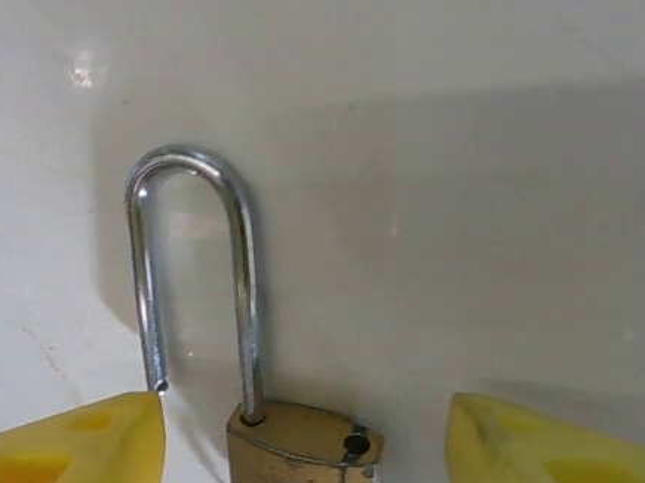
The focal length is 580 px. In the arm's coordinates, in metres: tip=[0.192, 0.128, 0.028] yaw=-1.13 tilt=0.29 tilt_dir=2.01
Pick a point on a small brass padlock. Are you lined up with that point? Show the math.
Small brass padlock: at (304, 473)
Where the gripper would land: (331, 356)
Offset right in the image ~ 0.000 m
Offset up in the image ~ -0.012 m
Image right, in the arm's axes = (cos(yaw), sin(yaw)) = (cos(-1.13), sin(-1.13)) = (0.427, -0.904)
Image up, in the arm's axes = (-sin(yaw), cos(yaw)) = (0.904, 0.427)
Move = offset right * image right + offset up * image up = 0.000 * (0.427, -0.904) + (-0.012) * (0.904, 0.427) = (-0.011, -0.005) m
Goal = tip + move = (0.192, 0.128) + (-0.011, -0.005) = (0.181, 0.123) m
Length of the move = sqrt((-0.011)**2 + (-0.005)**2) = 0.012 m
Lined up (within 0.02 m)? 0.012 < 0.02, so yes
